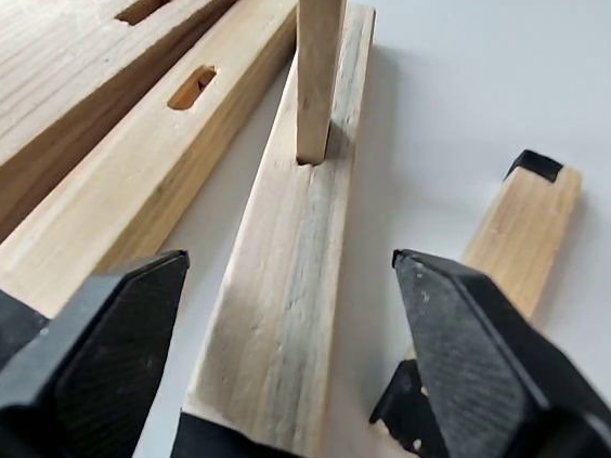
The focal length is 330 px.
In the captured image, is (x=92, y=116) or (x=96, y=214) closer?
(x=96, y=214)

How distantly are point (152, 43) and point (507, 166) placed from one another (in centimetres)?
16.8

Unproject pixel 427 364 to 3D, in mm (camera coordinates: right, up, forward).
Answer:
(30, -33, 79)

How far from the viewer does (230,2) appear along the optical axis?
179 millimetres

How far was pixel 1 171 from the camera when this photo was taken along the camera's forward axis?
109 millimetres

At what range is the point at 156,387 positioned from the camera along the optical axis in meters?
0.074

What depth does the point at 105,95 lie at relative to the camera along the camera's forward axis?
134 millimetres

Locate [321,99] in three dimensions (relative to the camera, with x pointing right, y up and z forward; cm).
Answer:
(0.5, 4.0, 10.3)

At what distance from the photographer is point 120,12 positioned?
0.160 m

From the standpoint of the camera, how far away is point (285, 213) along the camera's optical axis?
0.372 feet

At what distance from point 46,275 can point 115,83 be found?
3.33 inches

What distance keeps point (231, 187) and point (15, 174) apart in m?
0.074

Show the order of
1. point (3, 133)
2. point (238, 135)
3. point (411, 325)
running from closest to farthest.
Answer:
point (411, 325)
point (3, 133)
point (238, 135)

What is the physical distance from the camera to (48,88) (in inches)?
5.14

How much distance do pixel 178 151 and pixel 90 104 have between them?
0.044m

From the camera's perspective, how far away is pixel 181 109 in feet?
0.447

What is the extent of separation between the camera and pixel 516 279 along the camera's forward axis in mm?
112

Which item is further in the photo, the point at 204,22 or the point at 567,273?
the point at 204,22

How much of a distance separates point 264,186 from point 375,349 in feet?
0.220

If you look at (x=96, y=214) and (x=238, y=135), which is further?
(x=238, y=135)

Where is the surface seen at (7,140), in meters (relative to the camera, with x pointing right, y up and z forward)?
(-0.105, 0.031, 0.116)

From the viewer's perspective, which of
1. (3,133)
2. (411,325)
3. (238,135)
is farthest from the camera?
(238,135)
